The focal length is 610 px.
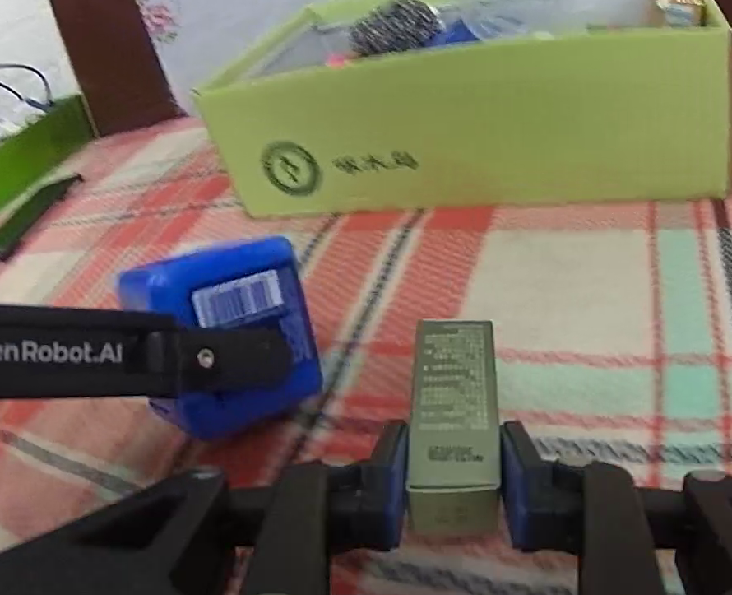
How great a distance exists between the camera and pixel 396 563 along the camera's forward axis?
166 millimetres

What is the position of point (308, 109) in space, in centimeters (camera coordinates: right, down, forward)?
(-3.1, -9.6, 30.5)

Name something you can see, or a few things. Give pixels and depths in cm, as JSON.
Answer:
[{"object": "slim olive-green box", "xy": [454, 412], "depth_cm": 13.5}]

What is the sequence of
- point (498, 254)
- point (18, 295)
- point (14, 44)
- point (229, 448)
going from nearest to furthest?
point (229, 448)
point (498, 254)
point (18, 295)
point (14, 44)

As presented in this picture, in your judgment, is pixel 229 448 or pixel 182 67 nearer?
pixel 229 448

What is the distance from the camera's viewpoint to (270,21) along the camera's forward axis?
0.564 m

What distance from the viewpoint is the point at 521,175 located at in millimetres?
290

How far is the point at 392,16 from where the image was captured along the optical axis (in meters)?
0.324

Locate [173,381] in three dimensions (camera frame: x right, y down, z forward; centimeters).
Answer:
(-4.6, 2.0, 14.0)

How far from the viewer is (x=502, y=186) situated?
298mm

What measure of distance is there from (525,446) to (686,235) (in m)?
0.181

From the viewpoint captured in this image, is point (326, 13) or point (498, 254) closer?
point (498, 254)

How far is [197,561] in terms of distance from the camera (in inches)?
2.93

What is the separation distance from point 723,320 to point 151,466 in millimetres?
227

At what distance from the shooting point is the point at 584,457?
175mm

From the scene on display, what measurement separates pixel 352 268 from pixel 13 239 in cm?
38.3

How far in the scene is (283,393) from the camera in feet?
0.661

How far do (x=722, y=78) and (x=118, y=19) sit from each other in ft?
2.120
